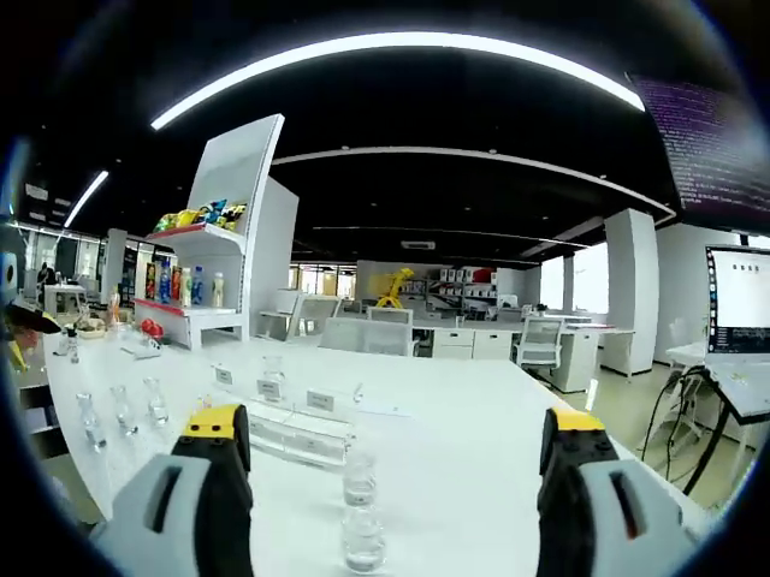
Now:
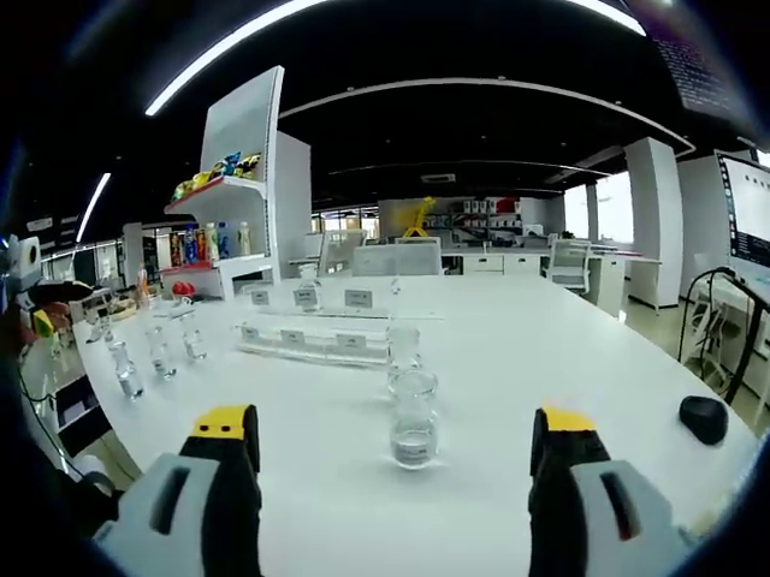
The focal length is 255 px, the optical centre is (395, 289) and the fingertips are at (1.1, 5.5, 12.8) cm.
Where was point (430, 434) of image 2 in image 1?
[377, 553]
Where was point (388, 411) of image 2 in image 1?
[340, 519]
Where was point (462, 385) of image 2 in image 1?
[415, 496]
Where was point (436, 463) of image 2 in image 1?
[383, 571]
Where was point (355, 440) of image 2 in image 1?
[309, 542]
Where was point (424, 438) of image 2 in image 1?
[371, 556]
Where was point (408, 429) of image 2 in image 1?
[357, 548]
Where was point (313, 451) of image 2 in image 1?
[270, 547]
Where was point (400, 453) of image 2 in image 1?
[349, 563]
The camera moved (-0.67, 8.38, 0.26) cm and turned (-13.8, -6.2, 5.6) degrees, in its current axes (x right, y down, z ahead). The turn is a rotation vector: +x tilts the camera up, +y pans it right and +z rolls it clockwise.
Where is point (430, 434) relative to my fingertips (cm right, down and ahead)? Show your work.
Match in image 1: (377, 553)
Lens distortion: too large to triangulate
Depth by eye ≈ 18.7 cm
Right of the camera ≈ 2.9 cm
Down from the camera ≈ 12.1 cm
From the fingertips = (right, down, depth) - fingertips = (2.9, 12.1, 18.7) - (1.1, 5.5, 12.8) = (1.8, 6.6, 5.9) cm
Is that point where the fingertips would close? no
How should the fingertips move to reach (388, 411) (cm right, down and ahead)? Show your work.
Match in image 1: (340, 519)
Lens distortion: too large to triangulate
Depth by eye ≈ 28.0 cm
Right of the camera ≈ -0.9 cm
Down from the camera ≈ 14.6 cm
From the fingertips = (right, down, depth) - fingertips = (-0.9, 14.6, 28.0) - (1.1, 5.5, 12.8) = (-2.0, 9.1, 15.2) cm
Is that point where the fingertips would close? no
